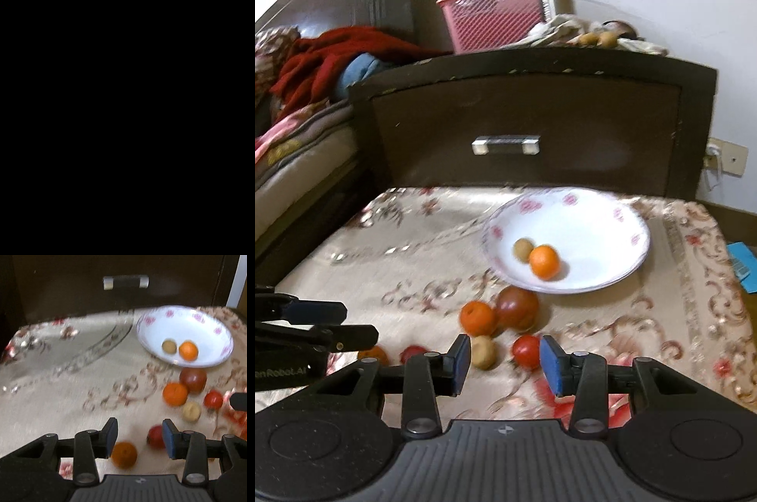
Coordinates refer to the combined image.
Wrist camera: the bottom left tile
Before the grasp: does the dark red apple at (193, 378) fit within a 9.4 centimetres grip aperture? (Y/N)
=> Y
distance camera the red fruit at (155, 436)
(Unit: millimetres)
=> 210
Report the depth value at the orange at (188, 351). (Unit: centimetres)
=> 28.9
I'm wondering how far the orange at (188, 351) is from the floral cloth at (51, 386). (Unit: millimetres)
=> 224
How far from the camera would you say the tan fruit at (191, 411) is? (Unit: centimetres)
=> 23.8
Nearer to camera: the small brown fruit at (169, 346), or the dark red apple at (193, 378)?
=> dark red apple
